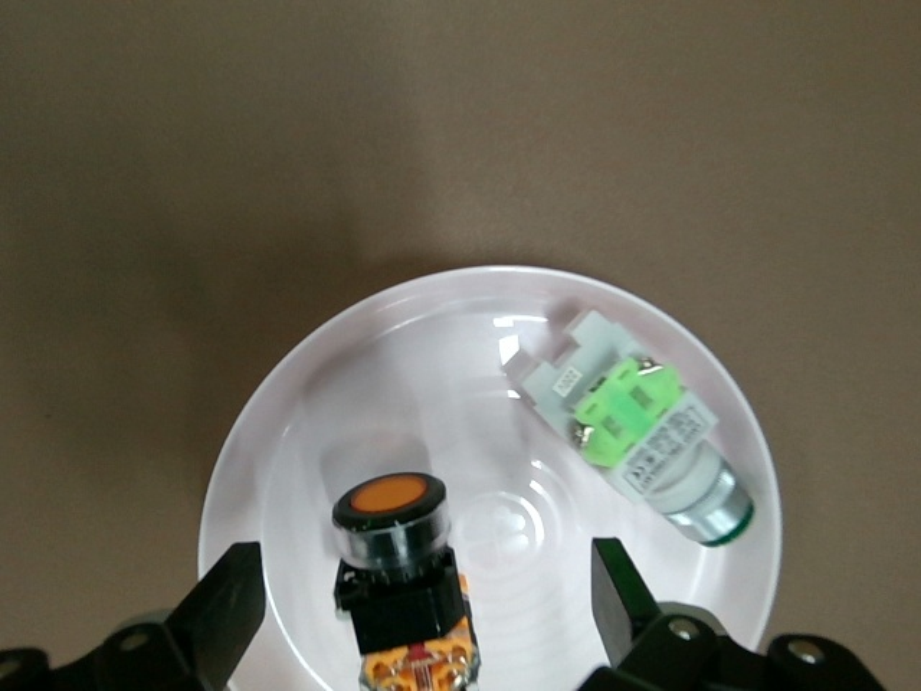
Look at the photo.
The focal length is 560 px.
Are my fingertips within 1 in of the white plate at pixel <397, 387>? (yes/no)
No
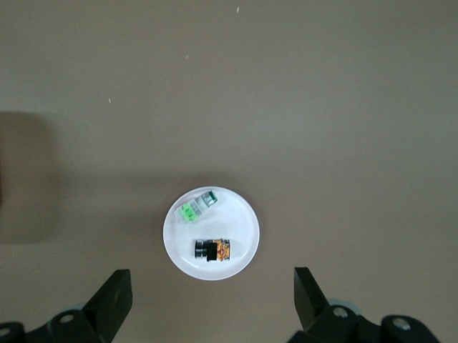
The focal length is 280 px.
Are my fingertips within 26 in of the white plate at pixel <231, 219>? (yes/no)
Yes
